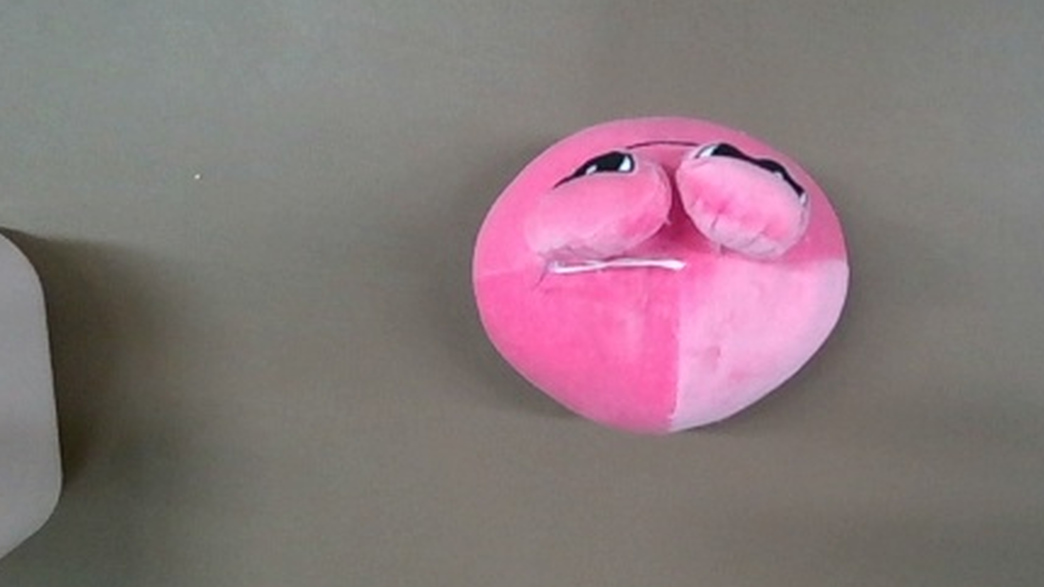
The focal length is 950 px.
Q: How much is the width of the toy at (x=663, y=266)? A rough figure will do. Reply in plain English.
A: The toy at (x=663, y=266) is approximately 16 cm in width.
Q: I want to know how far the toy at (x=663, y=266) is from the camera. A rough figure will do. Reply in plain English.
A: The distance between the lens and the toy at (x=663, y=266) is 40 cm.
